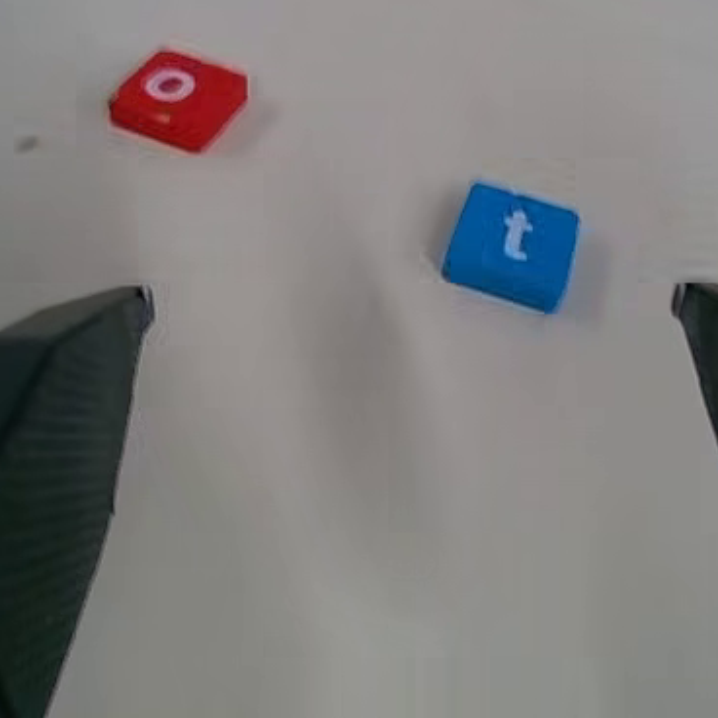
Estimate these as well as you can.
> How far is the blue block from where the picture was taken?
Looks like 0.201 m.
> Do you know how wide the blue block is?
roughly 0.031 m
